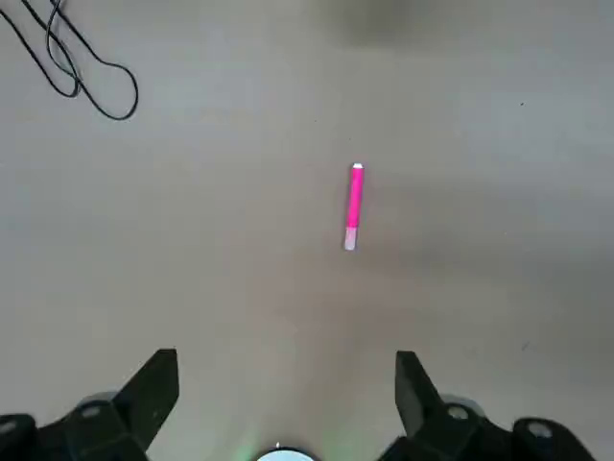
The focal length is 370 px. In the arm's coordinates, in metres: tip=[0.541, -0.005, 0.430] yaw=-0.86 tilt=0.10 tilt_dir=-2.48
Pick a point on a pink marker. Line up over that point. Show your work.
Pink marker: pixel (353, 206)
Going straight down, the gripper lands at: (309, 206)
Gap right in the image ≈ 0.067 m
Gap up in the image ≈ 0.000 m
Image right, in the arm's axes = (cos(yaw), sin(yaw)) = (cos(-0.86), sin(-0.86)) = (0.652, -0.758)
Image up, in the arm's axes = (-sin(yaw), cos(yaw)) = (0.758, 0.652)
Move = gap right × image right + gap up × image up = 0.067 × (0.652, -0.758) + 0.000 × (0.758, 0.652) = (0.044, -0.051) m
Goal = tip + move = (0.541, -0.005) + (0.044, -0.051) = (0.585, -0.056) m
Length of the move = √(0.044² + (-0.051)²) = 0.067 m
Lined up already (within 0.02 m)? 0.067 ≥ 0.02, so no
